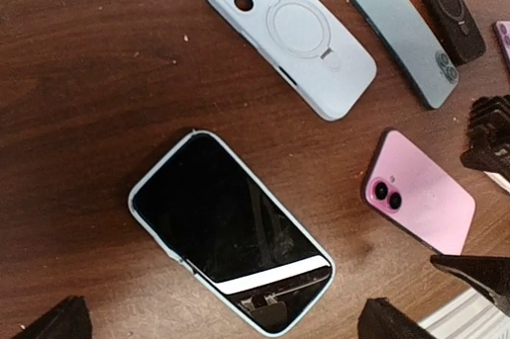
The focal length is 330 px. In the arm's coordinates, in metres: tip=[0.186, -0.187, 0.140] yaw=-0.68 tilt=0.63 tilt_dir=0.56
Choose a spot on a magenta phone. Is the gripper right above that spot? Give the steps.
Magenta phone: pixel (408, 188)
Where the gripper would land: (184, 260)
Gap right in the picture ~ 0.191 m
Gap up in the picture ~ 0.047 m
Picture right, in the arm's axes = (cos(yaw), sin(yaw)) = (cos(-0.68), sin(-0.68)) = (0.778, -0.629)
Picture up, in the arm's axes = (-sin(yaw), cos(yaw)) = (0.629, 0.778)
Move = gap right * picture right + gap up * picture up = 0.191 * (0.778, -0.629) + 0.047 * (0.629, 0.778) = (0.178, -0.084) m
New position = tip + move = (0.186, -0.187) + (0.178, -0.084) = (0.364, -0.271) m
Distance to move = sqrt(0.178**2 + (-0.084)**2) = 0.197 m
Lined up (within 0.02 m)? 0.197 >= 0.02, so no
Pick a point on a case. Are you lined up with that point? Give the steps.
Case: pixel (463, 42)
Where the gripper would land: (184, 260)
Gap right in the picture ~ 0.302 m
Gap up in the picture ~ 0.208 m
Picture right, in the arm's axes = (cos(yaw), sin(yaw)) = (cos(-0.68), sin(-0.68)) = (0.778, -0.629)
Picture up, in the arm's axes = (-sin(yaw), cos(yaw)) = (0.629, 0.778)
Move = gap right * picture right + gap up * picture up = 0.302 * (0.778, -0.629) + 0.208 * (0.629, 0.778) = (0.366, -0.028) m
New position = tip + move = (0.186, -0.187) + (0.366, -0.028) = (0.552, -0.215) m
Distance to move = sqrt(0.366**2 + (-0.028)**2) = 0.367 m
Lined up (within 0.02 m)? 0.367 >= 0.02, so no
